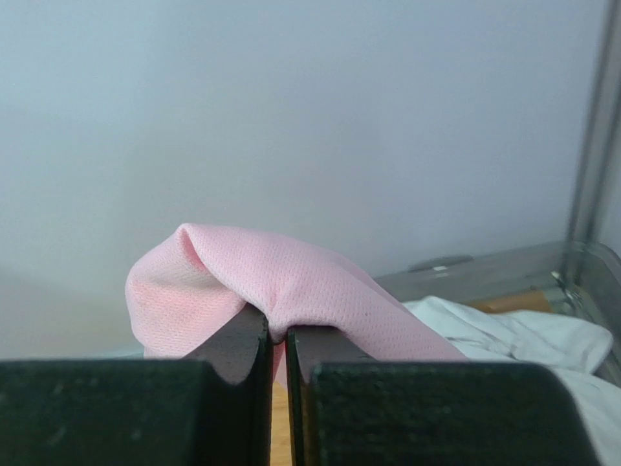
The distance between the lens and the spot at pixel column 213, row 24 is 380 millimetres.
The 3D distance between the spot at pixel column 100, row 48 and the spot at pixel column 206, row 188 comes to 193 millimetres.
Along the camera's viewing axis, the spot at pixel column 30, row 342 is 757 millimetres out.
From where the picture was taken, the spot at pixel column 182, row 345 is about 135 millimetres away.
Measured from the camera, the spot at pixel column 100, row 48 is 387 millimetres away.
